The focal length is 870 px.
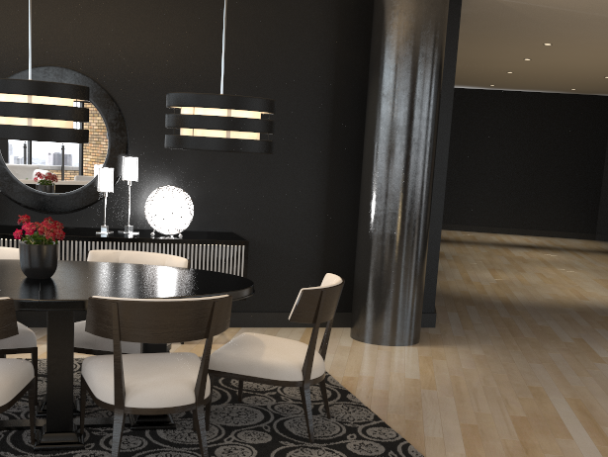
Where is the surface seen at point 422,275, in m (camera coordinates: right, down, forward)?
(0.91, 0.36, 6.72)

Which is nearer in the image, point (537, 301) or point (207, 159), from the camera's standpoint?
point (207, 159)

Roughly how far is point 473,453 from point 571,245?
11995 millimetres

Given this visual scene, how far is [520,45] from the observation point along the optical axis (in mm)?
10176

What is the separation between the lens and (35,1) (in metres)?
6.34

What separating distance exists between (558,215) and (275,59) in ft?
37.6

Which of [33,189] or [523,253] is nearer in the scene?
[33,189]

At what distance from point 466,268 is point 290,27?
18.4ft

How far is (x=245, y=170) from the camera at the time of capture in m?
6.88

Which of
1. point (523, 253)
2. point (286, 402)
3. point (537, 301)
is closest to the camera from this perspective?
point (286, 402)

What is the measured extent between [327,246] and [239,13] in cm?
193

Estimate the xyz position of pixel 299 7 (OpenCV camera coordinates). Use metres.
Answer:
(-0.04, -1.68, 6.87)

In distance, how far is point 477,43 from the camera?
10224mm

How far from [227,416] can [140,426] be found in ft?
1.66

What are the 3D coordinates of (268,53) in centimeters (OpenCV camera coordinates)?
(-27, -133, 684)

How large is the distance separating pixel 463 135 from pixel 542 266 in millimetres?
5388

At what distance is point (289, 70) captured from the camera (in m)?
6.90

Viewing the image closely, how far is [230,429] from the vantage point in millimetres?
4393

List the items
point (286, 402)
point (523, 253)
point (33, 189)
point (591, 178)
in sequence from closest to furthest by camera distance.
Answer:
point (286, 402) → point (33, 189) → point (523, 253) → point (591, 178)

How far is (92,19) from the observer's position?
21.2 ft

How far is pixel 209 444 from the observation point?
4.14 m

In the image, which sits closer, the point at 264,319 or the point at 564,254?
the point at 264,319

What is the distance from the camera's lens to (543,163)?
670 inches
